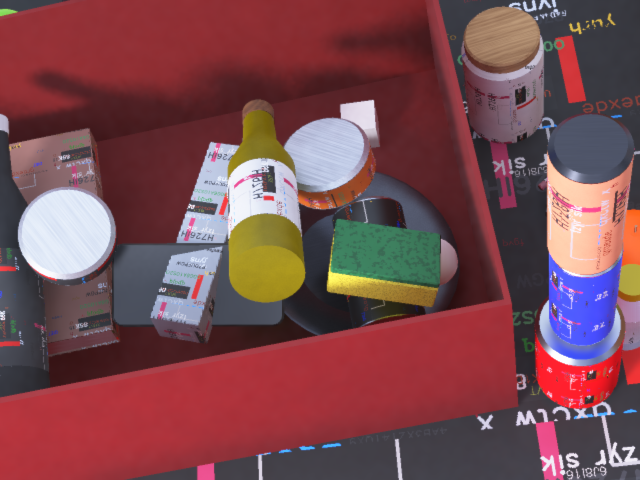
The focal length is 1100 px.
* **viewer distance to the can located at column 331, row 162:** 0.99 metres
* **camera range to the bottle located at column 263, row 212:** 0.88 metres
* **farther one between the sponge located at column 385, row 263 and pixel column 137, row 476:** Pixel column 137, row 476
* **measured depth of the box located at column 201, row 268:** 0.99 metres
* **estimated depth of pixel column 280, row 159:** 0.95 metres
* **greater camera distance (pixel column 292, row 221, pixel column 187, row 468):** Pixel column 187, row 468
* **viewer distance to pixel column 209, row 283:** 0.99 metres
